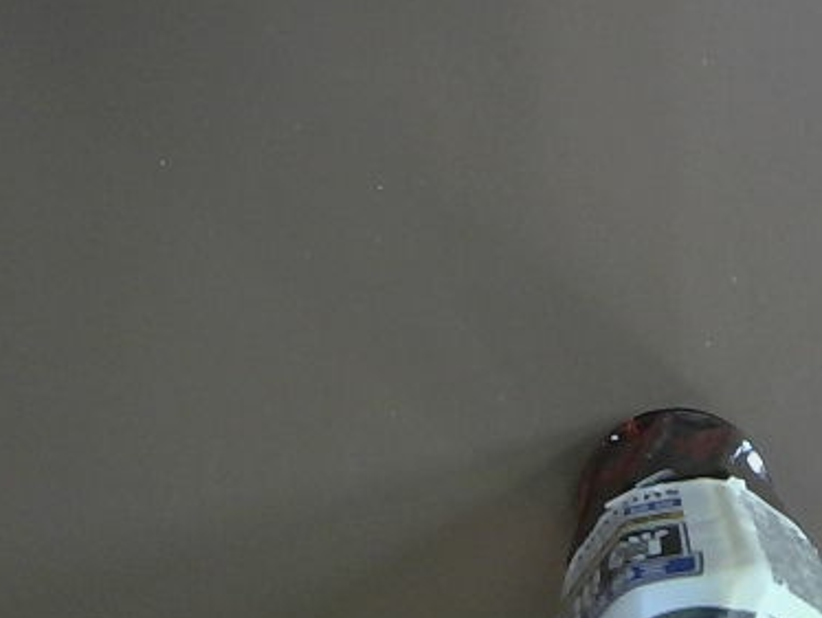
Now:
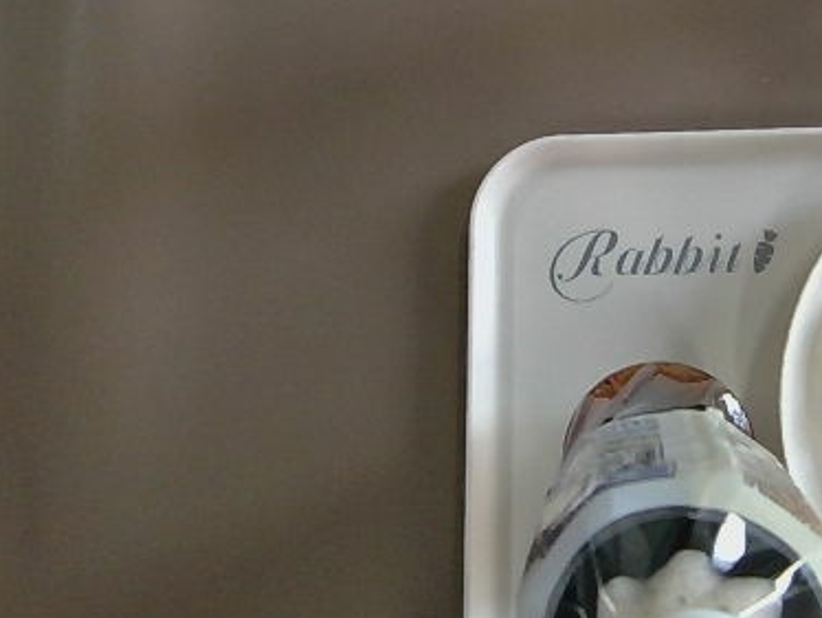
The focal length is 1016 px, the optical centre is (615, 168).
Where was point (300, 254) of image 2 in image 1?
out of view
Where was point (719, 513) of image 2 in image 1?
moved
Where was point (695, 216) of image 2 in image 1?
out of view
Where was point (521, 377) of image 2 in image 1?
out of view
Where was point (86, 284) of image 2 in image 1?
out of view
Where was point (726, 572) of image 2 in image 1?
moved
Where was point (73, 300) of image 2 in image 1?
out of view
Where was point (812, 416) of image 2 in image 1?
out of view
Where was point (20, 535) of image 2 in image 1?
out of view
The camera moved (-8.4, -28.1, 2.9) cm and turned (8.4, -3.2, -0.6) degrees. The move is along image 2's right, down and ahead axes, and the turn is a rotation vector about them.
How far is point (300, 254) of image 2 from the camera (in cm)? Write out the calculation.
In image 1: out of view, so can't triangulate
Depth ≈ 40.3 cm
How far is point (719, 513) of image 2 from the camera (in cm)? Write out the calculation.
In image 1: it moved, so can't triangulate
Depth ≈ 18.9 cm
